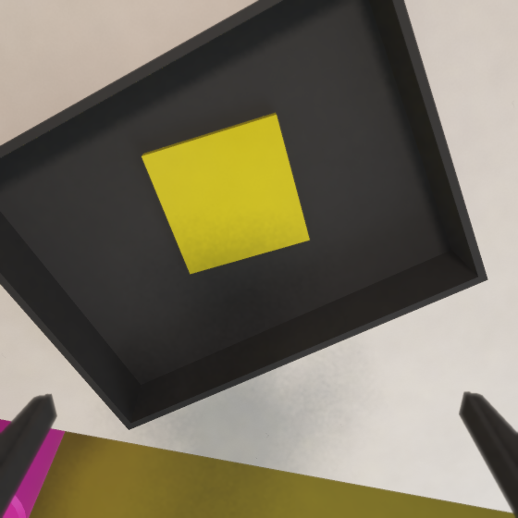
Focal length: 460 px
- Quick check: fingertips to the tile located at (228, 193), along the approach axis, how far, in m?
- 0.146 m.
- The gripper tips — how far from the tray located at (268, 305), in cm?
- 17.0 cm.
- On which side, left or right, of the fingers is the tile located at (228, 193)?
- Left.
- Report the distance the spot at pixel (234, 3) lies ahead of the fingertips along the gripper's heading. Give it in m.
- 0.153 m.
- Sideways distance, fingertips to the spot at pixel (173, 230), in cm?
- Left 4.3 cm.
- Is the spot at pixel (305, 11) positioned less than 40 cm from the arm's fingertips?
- Yes.
